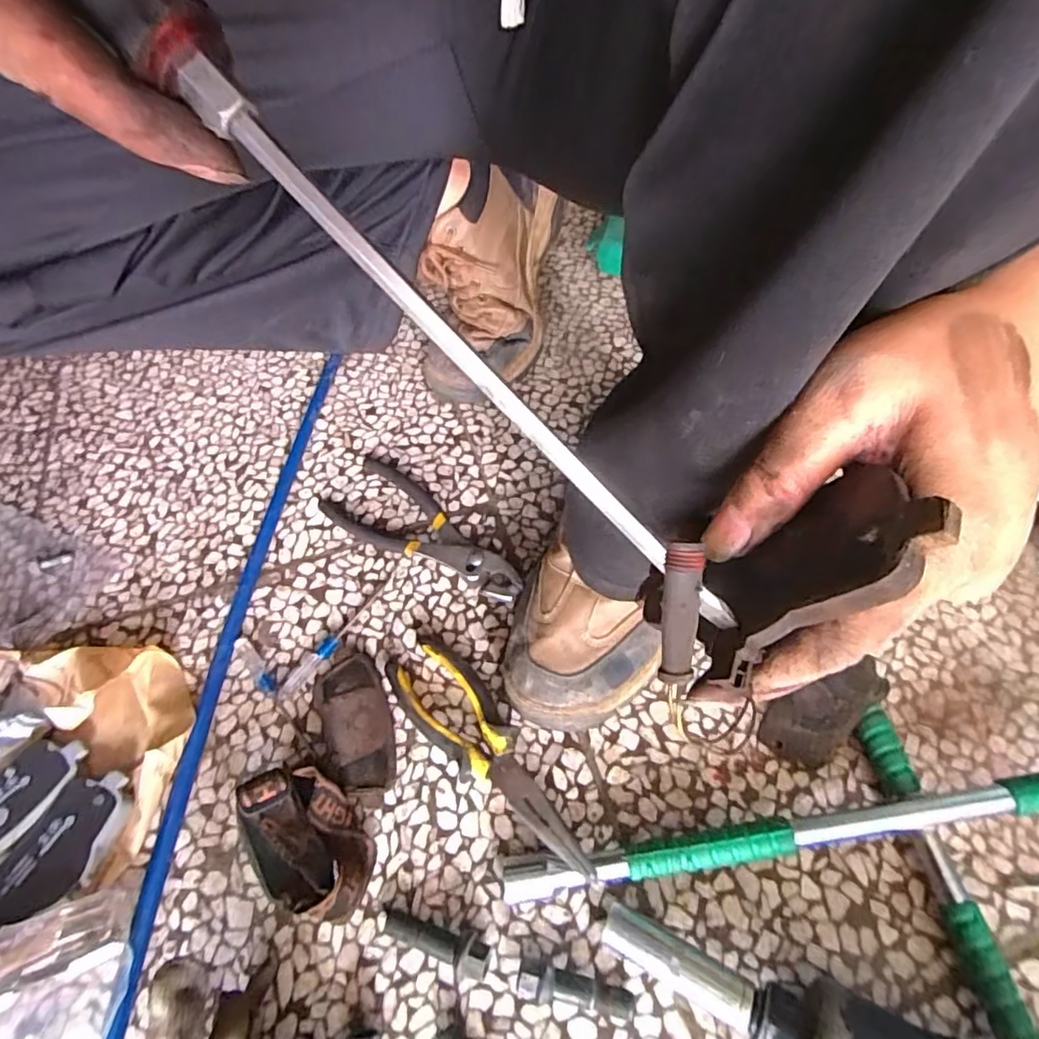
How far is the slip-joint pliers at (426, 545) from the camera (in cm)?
47.6
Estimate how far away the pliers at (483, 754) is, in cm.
38.0
